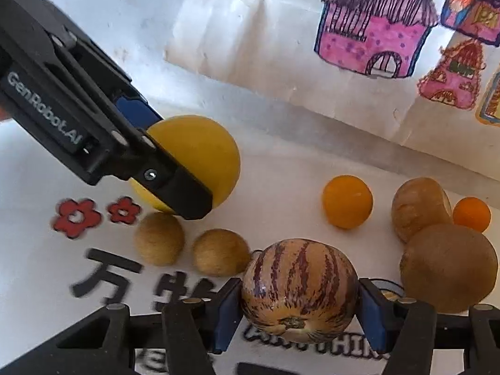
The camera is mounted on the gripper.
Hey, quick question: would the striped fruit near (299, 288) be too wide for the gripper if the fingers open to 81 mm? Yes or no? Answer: No
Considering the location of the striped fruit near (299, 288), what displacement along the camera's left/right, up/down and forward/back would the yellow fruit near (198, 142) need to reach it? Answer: 50 mm right; 60 mm down; 47 mm back
